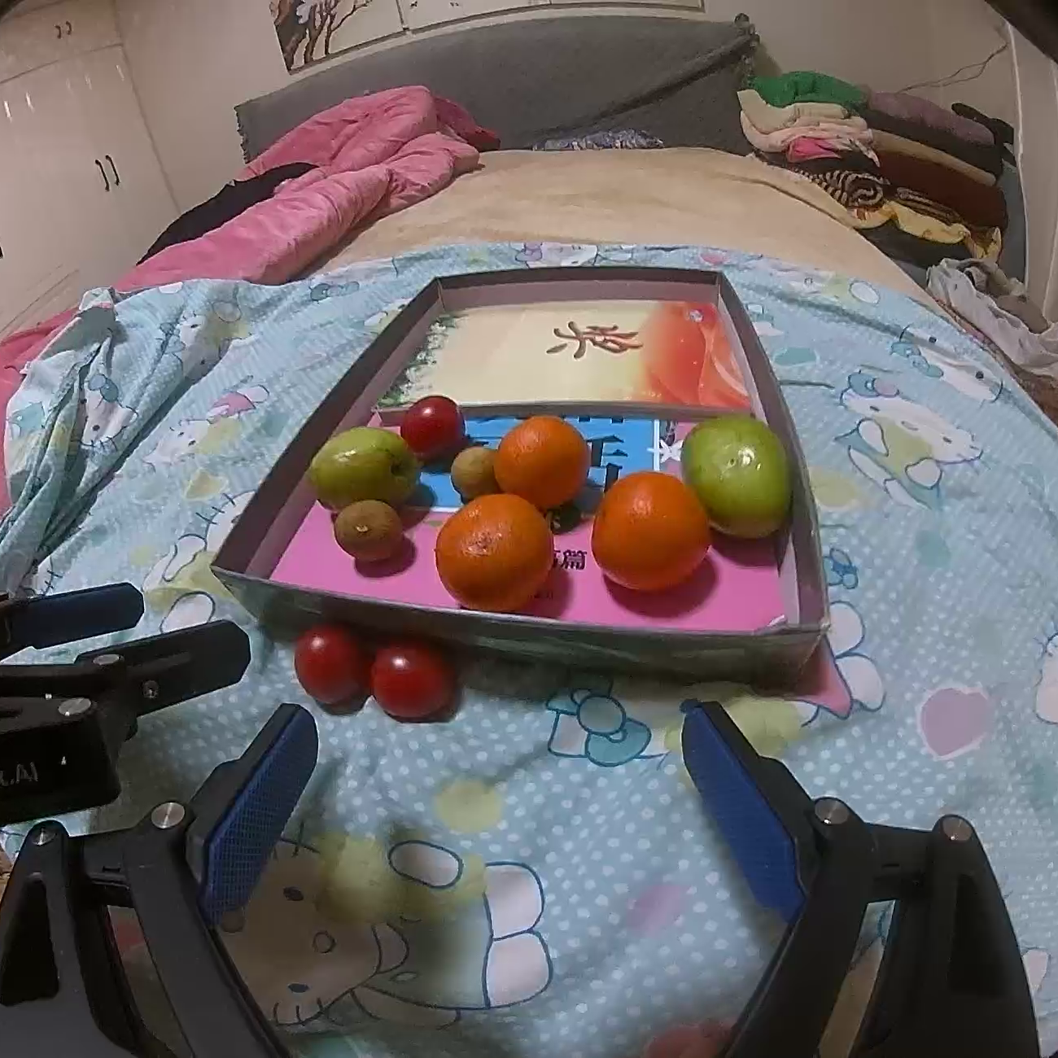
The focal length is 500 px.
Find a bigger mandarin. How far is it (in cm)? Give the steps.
Position in the image: (497, 545)
Endpoints: (435, 553), (553, 553)
Span in pixels = 553 − 435 = 118 px
Actual span ≈ 3.9 cm
Distance from the camera = focal length × actual span / span in pixels = 500 × 3.9 / 118 = 16.5 cm
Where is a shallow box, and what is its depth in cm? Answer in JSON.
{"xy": [506, 343], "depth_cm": 29.0}
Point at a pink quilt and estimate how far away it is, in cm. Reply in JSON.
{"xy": [384, 174], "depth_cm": 75.4}
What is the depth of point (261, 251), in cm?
48.8
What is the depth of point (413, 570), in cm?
19.9
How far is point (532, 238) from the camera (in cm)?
47.4
